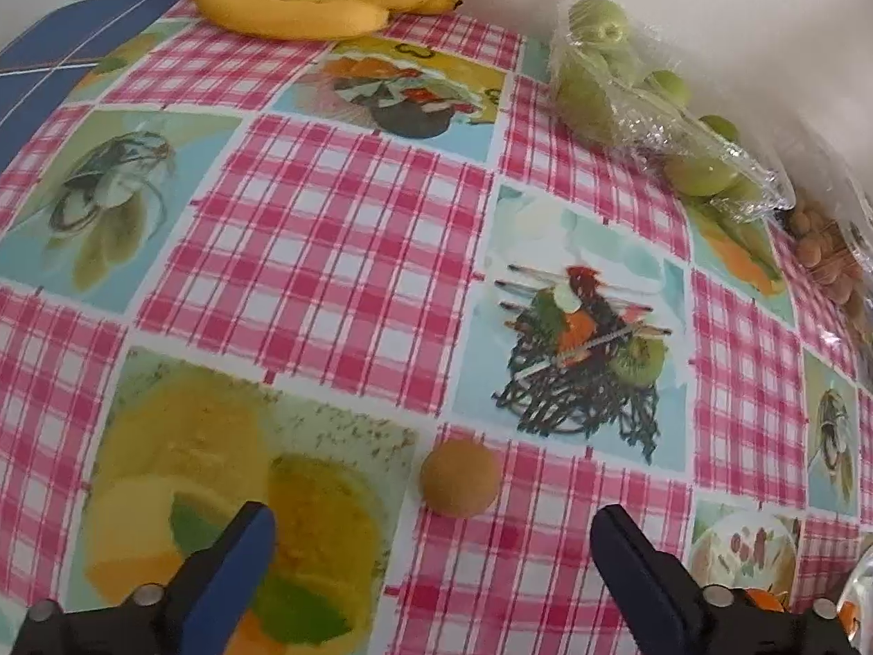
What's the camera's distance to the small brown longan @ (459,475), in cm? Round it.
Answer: 13cm from the camera.
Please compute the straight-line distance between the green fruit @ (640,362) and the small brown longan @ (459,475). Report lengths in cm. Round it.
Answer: Roughly 11cm.
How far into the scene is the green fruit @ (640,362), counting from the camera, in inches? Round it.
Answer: Depth: 7in.
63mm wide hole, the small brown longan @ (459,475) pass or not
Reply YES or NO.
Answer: YES
